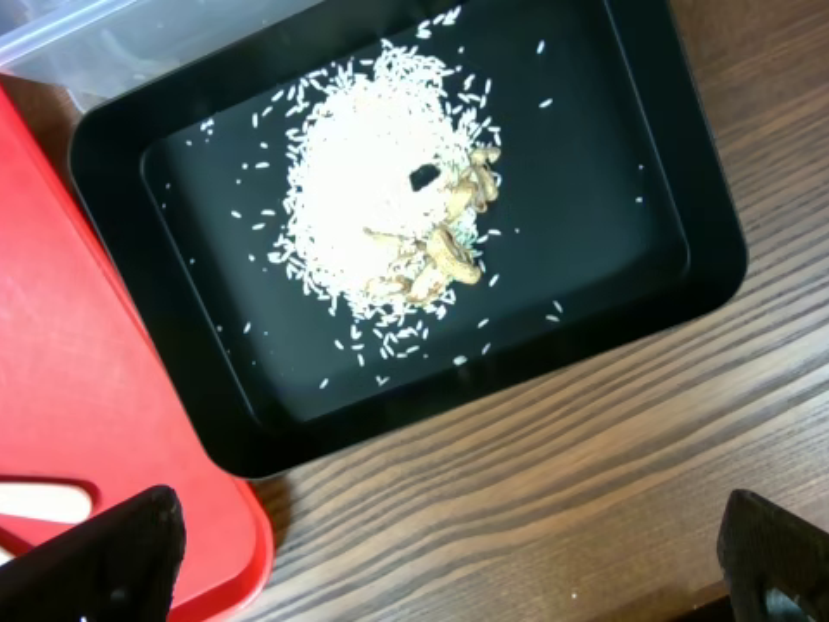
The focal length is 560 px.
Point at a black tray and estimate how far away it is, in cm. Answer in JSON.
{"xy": [638, 261], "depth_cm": 28.5}
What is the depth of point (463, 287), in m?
0.289
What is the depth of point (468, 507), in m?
0.312
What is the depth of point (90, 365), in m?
0.304
